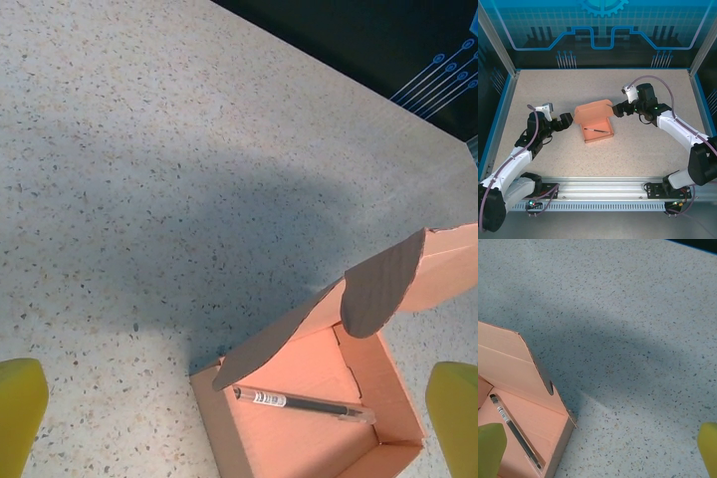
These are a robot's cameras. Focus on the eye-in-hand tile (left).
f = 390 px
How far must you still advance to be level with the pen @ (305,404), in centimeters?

13.0 cm in the pointing direction.

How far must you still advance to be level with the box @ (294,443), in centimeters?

10.7 cm in the pointing direction.

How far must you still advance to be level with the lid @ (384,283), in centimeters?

4.0 cm in the pointing direction.

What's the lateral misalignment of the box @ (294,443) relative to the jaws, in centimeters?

Something like 4.2 cm right.

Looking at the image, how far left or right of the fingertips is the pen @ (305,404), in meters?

Approximately 0.051 m right.

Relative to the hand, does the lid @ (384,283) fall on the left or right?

Confirmed: right.

